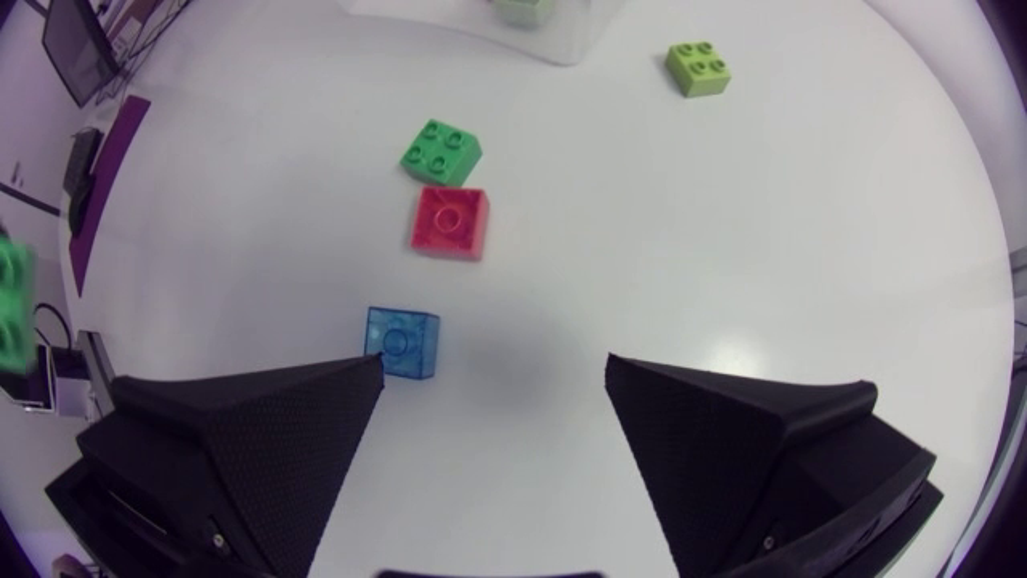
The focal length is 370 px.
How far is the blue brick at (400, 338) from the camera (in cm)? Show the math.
True span ≈ 3.2 cm
Opposite edges: (397, 376), (404, 310)
Apparent span = √((404 - 397)² + (376 - 310)²) = 66 px
Distance = focal length × true span / apparent span = 370 × 3.2 / 66 = 17.9 cm
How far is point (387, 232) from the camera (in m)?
0.20
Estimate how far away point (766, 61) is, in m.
0.19
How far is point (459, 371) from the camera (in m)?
0.18
